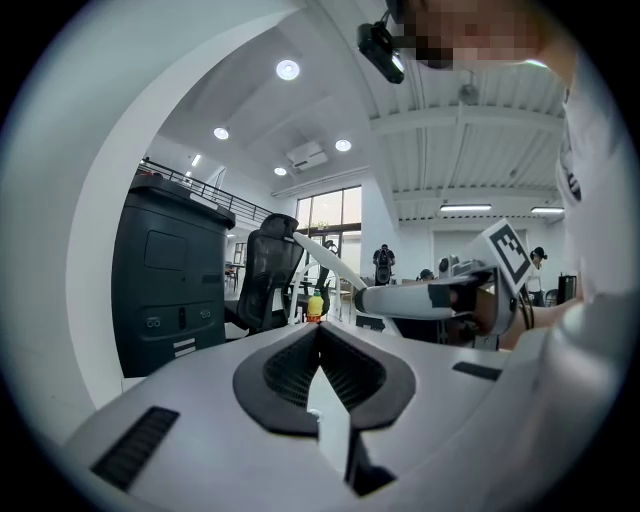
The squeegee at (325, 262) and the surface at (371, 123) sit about 6.9 ft from each other.
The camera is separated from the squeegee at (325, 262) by 0.5 ft.
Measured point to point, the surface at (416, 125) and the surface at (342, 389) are 7.2 ft apart.
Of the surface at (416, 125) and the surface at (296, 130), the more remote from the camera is the surface at (296, 130).
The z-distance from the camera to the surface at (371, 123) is 4.7 ft.
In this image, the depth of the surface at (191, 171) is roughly 14.0 ft.
